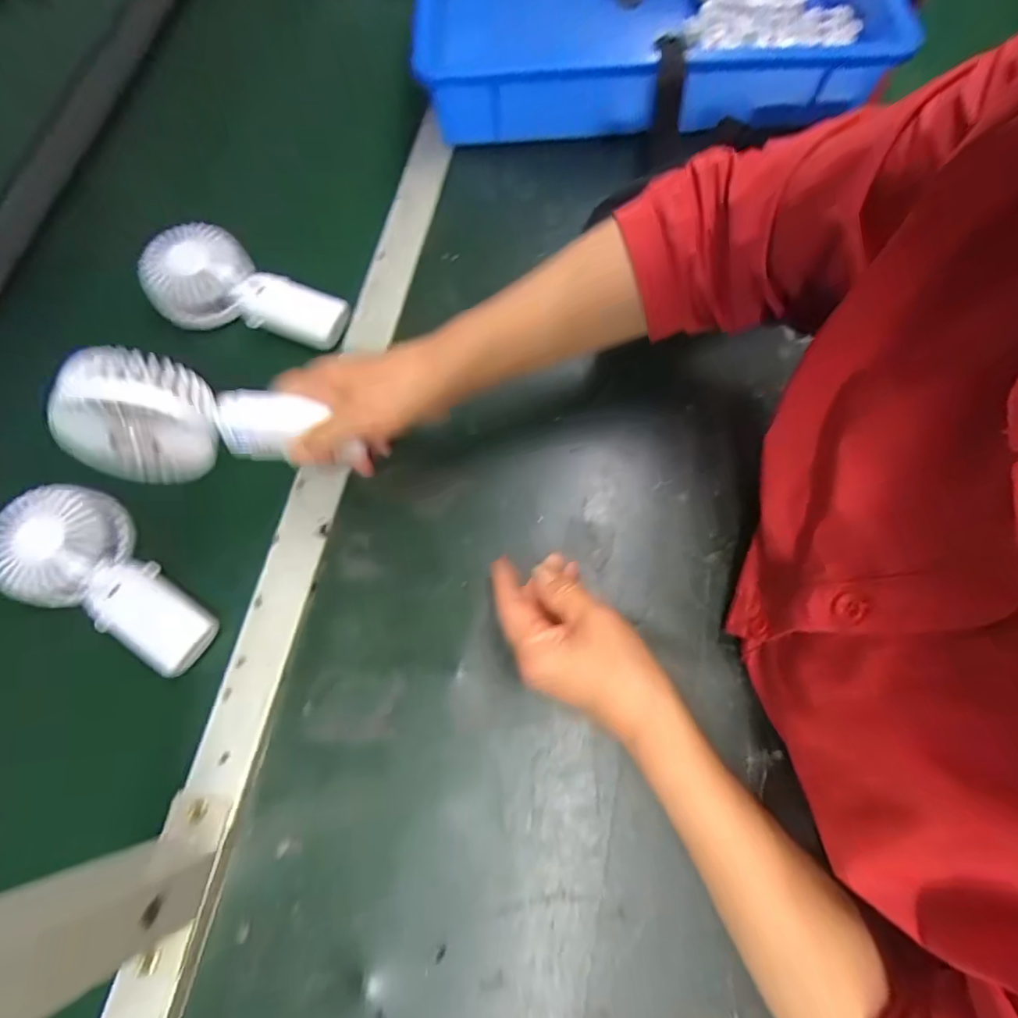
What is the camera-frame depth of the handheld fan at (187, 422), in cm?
35.0
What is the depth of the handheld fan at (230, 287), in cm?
50.3
